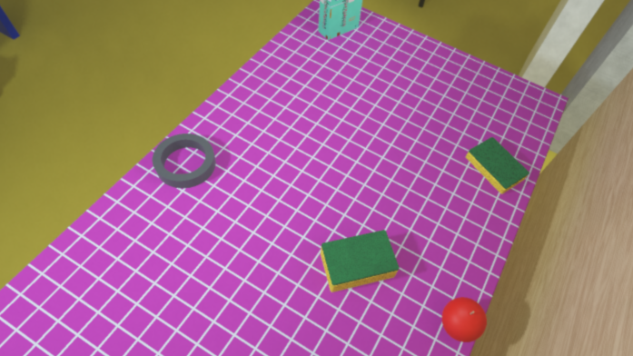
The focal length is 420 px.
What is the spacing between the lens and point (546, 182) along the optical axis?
102.3cm

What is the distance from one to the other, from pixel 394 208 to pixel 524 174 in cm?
26.2

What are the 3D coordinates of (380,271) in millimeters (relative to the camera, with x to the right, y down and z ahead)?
(102, 146, 651)

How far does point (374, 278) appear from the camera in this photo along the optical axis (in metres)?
0.661

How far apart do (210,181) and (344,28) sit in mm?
496

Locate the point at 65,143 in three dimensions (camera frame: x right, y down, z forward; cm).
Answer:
(-91.2, -12.5, 162.0)

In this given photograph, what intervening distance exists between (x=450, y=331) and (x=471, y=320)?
3.7 cm

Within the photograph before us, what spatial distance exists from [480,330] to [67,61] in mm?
1916

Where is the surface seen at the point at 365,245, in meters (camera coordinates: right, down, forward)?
(0.080, 0.109, 0.674)

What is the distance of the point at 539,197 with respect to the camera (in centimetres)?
100.8

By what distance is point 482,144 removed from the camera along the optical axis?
81.7 cm

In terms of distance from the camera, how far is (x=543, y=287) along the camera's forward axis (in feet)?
2.200

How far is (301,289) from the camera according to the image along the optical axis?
67.0cm

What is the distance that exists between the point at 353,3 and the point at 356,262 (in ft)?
1.987

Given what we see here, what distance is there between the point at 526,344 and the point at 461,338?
0.110 metres

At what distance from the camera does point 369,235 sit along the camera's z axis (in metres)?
0.684

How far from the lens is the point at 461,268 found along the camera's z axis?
0.699 meters

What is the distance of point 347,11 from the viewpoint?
3.178 ft
